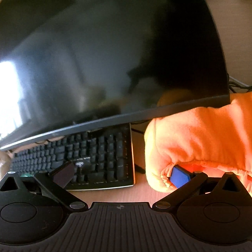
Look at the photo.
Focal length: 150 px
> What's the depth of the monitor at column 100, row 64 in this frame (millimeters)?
189 mm
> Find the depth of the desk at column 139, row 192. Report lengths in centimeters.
23.1 cm
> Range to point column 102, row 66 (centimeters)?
19.1 cm
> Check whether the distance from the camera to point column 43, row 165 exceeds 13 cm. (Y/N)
Y
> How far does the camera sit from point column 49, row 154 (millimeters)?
316 mm
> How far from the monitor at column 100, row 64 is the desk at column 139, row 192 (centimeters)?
21.3 cm
